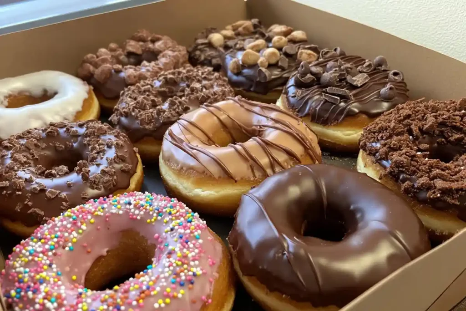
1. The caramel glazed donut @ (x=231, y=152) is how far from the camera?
Close to 13.5 in.
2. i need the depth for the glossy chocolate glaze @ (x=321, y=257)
I'd estimate 11.1 in.
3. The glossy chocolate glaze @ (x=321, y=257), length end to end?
I'd put the glossy chocolate glaze @ (x=321, y=257) at 3.6 in.
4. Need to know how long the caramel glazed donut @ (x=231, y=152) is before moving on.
About 3.4 in.
